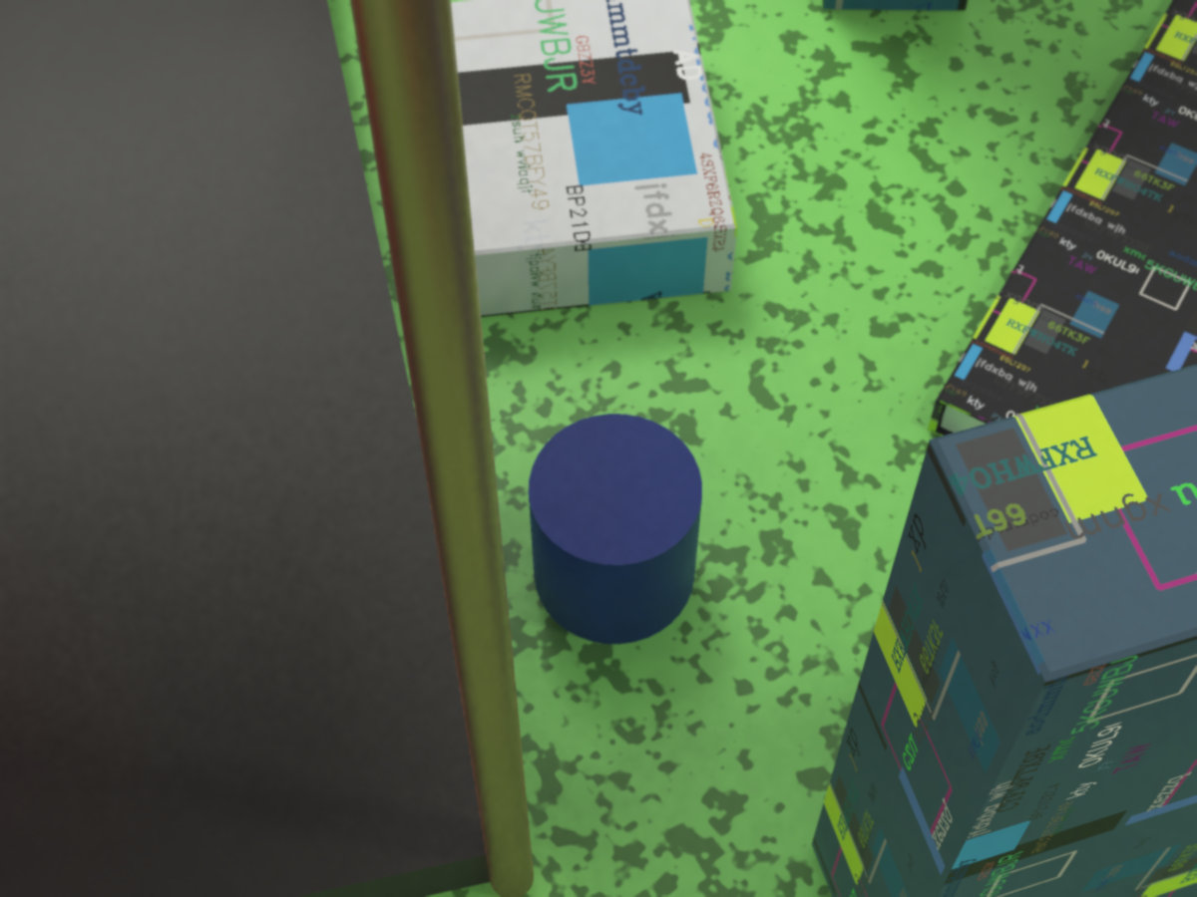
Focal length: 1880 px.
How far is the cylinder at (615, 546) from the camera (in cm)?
44.3
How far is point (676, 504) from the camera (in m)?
0.407
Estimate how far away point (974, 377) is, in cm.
45.4
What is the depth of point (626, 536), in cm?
40.3
